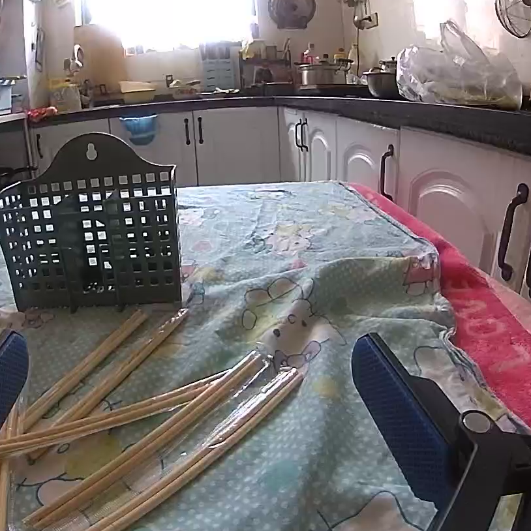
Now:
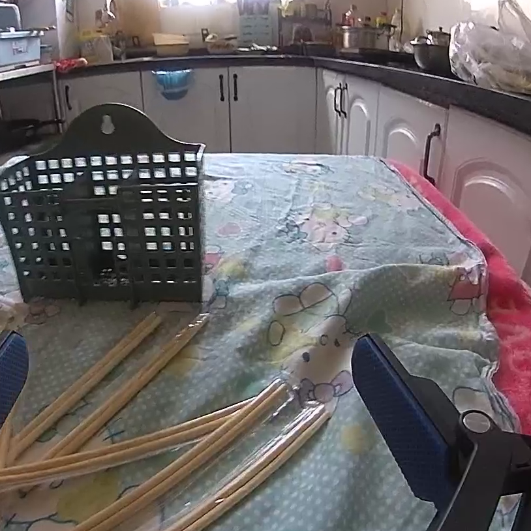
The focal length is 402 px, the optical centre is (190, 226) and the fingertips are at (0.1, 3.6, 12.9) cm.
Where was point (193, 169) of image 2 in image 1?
[167, 189]
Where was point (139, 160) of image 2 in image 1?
[120, 182]
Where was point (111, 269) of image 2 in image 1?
[98, 281]
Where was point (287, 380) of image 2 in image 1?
[262, 351]
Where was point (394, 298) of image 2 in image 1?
[354, 286]
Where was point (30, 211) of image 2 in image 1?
[25, 226]
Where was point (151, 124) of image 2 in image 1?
[129, 150]
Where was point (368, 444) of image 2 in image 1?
[340, 393]
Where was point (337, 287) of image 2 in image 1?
[301, 280]
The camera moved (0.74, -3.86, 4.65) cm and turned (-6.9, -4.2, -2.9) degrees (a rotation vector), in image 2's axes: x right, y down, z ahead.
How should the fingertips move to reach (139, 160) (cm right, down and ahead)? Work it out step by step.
Same point in image 1: (120, 182)
Lens distortion: small
With the camera's turn undone = (120, 182) rotated by (6.9, 4.2, 2.9) degrees = (152, 130)
Shift in y = 130 − 160 = -30 px
Pixels from centre = 130 − 226 = -96 px
Depth = (focal length × move down − pixels from centre × move ahead) ÷ shift = (402 × (-3.86) − (-96) × 4.65) ÷ (-30) = (-1551.72 − (-446.4)) ÷ (-30) = -1105.32 ÷ (-30) = 36.8 cm
Right of the camera ≈ -4.8 cm
Down from the camera ≈ -6.1 cm
Offset = (right, down, depth) − fingertips = (-4.8, -6.1, 36.8) − (0.1, 3.6, 12.9) = (-4.9, -9.7, 23.9) cm
Is that point where the fingertips would close? no
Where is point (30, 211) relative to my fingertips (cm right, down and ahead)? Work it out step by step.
Same point in image 1: (25, 226)
Lens distortion: small
With the camera's turn undone = (25, 226) rotated by (6.9, 4.2, 2.9) degrees = (59, 171)
Shift in y = 171 − 211 = -40 px
Pixels from centre = 171 − 226 = -55 px
Depth = (focal length × move down − pixels from centre × move ahead) ÷ shift = (402 × (-3.86) − (-55) × 4.65) ÷ (-40) = (-1551.72 − (-255.75)) ÷ (-40) = -1295.97 ÷ (-40) = 32.4 cm
Right of the camera ≈ -13.7 cm
Down from the camera ≈ -1.2 cm
Offset = (right, down, depth) − fingertips = (-13.7, -1.2, 32.4) − (0.1, 3.6, 12.9) = (-13.8, -4.8, 19.5) cm
Is that point where the fingertips would close? no
